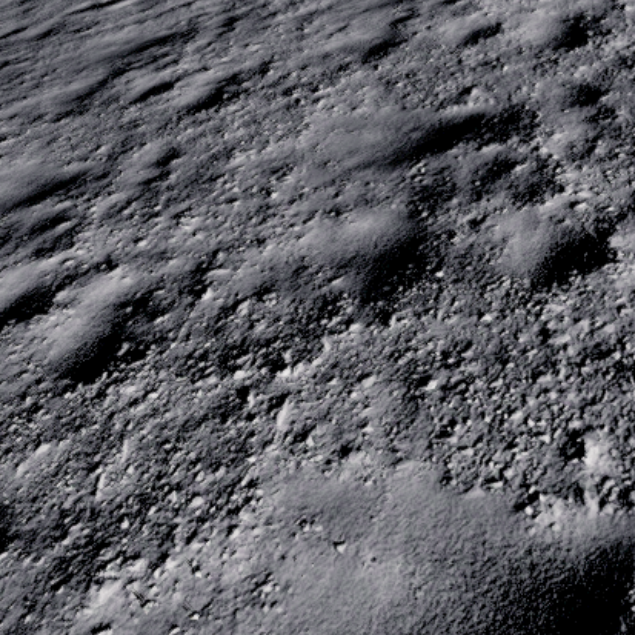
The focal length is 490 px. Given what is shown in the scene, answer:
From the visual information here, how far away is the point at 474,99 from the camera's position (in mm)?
5196

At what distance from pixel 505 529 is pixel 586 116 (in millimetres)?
3915

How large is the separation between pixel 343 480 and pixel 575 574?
3.63 ft

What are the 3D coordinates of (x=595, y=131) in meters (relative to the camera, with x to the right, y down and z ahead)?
(2.32, -1.51, 4.38)

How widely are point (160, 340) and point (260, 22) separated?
21.5 ft

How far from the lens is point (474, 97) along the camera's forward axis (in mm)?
5219

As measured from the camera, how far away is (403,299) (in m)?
3.35

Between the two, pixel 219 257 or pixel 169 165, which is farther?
pixel 169 165

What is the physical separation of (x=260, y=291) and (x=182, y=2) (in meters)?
8.42

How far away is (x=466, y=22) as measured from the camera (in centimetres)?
663

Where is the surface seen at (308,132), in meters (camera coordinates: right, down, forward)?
(-0.10, -1.84, 5.33)

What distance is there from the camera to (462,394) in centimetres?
272

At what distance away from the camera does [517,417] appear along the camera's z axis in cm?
256

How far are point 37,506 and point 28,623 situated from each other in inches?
25.1

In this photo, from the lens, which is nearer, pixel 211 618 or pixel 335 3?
pixel 211 618

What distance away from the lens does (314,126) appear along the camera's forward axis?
17.7 ft

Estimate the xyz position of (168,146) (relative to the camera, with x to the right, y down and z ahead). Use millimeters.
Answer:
(-1639, -1822, 5669)

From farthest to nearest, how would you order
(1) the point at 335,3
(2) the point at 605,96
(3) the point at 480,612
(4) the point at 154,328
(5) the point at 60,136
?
1. (1) the point at 335,3
2. (5) the point at 60,136
3. (2) the point at 605,96
4. (4) the point at 154,328
5. (3) the point at 480,612

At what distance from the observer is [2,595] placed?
2287mm

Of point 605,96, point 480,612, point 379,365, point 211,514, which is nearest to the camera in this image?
point 480,612

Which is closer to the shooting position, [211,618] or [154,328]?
[211,618]

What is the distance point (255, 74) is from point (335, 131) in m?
2.13

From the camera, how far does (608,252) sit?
333 centimetres
